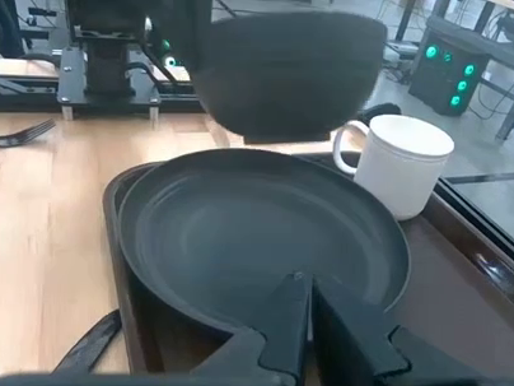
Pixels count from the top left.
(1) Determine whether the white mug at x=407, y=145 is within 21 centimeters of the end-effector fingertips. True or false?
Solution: false
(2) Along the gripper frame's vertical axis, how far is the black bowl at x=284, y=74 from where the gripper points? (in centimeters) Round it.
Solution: up 5
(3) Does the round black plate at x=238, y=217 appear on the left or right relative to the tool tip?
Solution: left
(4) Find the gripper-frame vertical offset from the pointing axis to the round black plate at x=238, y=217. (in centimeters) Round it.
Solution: down 8
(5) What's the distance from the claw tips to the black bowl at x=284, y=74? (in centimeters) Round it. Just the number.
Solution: 20
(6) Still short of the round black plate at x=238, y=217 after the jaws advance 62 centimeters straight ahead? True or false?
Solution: false
